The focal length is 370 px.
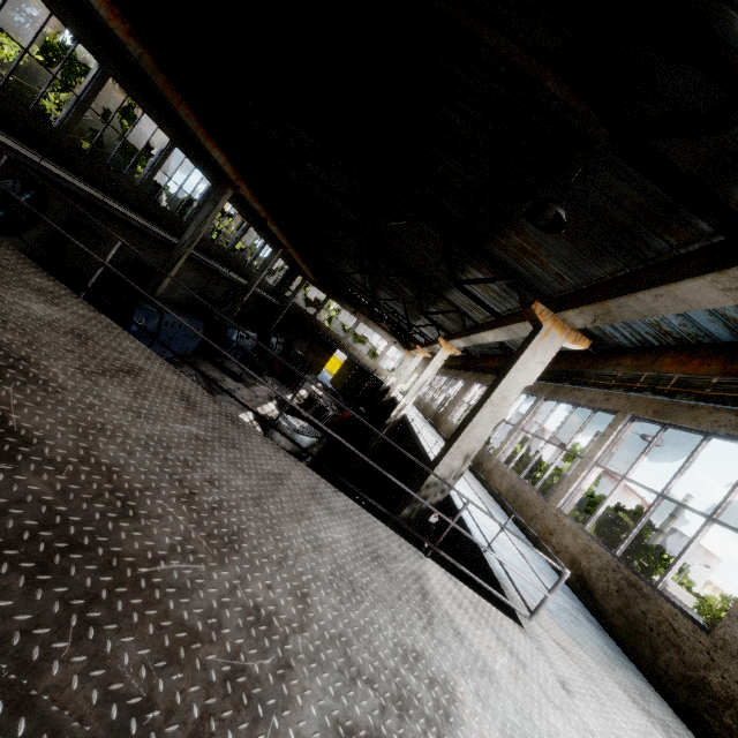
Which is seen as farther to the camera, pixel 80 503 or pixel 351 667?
pixel 351 667

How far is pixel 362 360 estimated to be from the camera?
39.1m

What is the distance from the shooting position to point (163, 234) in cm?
1608

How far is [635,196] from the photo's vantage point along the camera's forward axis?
560cm

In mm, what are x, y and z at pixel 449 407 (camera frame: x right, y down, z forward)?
(4697, 2264, 21625)

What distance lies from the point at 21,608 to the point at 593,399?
35.7 feet

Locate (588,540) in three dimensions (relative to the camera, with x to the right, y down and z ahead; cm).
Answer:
(404, 315, 679)

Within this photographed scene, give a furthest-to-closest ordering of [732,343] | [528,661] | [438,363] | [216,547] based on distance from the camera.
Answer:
1. [438,363]
2. [732,343]
3. [528,661]
4. [216,547]

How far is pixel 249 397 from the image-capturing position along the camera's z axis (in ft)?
60.2

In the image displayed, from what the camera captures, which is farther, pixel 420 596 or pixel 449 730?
pixel 420 596

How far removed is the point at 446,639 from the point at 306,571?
43.8 inches

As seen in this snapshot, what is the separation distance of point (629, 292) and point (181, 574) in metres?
5.46

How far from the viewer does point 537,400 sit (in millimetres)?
12258

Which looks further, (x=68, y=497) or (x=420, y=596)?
(x=420, y=596)

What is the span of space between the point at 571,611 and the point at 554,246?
688 centimetres

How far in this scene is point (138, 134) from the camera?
25141 mm

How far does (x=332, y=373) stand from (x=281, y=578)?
2035 inches

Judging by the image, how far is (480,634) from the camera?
2754 mm

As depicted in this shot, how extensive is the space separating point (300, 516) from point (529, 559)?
557 cm

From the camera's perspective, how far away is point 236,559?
178 cm

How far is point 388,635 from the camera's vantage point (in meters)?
2.03

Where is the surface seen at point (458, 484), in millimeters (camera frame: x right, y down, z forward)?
(2085, 2704, 8609)

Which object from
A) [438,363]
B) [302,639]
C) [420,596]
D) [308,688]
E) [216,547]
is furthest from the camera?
[438,363]
